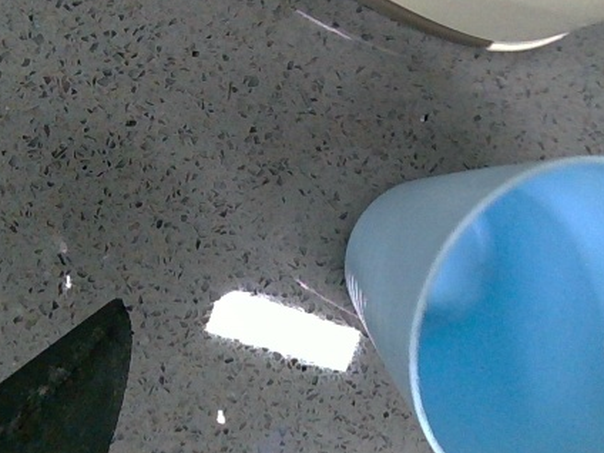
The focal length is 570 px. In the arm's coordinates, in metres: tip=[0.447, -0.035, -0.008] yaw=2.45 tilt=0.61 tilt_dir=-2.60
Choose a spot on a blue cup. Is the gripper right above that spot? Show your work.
Blue cup: at (490, 277)
Where the gripper would land: (276, 287)
Offset right in the picture ≈ 0.073 m
Offset up in the picture ≈ 0.005 m
Picture right, in the arm's axes = (cos(yaw), sin(yaw)) = (cos(2.45), sin(2.45)) = (-0.770, 0.638)
Picture up, in the arm's axes = (-sin(yaw), cos(yaw)) = (-0.638, -0.770)
Move = offset right × picture right + offset up × picture up = 0.073 × (-0.770, 0.638) + 0.005 × (-0.638, -0.770) = (-0.059, 0.043) m
Goal = tip + move = (0.447, -0.035) + (-0.059, 0.043) = (0.388, 0.008) m
Distance to move = √((-0.059)² + 0.043²) = 0.073 m
Lined up (within 0.02 m)? 0.073 ≥ 0.02, so no
